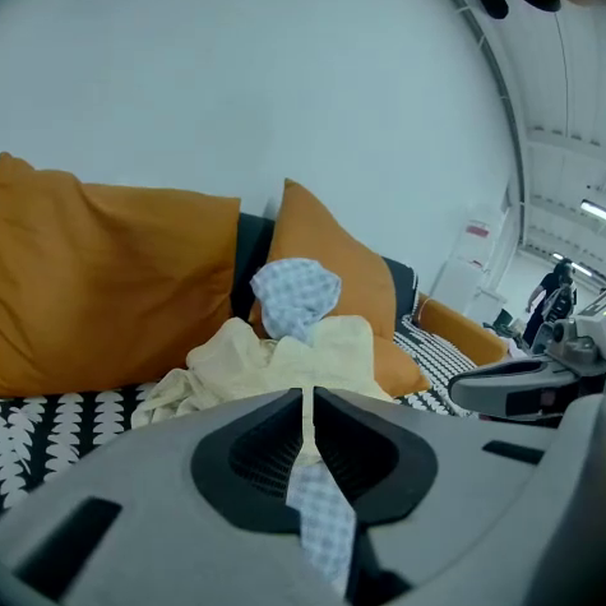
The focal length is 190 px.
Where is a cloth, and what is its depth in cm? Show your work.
Pixel: (295, 292)
Edges: (265, 328), (317, 261)
Apparent span = √((317 − 265)² + (328 − 261)²) = 85 px
True span ≈ 13.9 cm
Distance = focal length × true span ÷ apparent span = 190 × 13.9 ÷ 85 = 31.1 cm
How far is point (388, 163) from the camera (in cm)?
65.8
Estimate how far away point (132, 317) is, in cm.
22.3
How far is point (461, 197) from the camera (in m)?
1.010
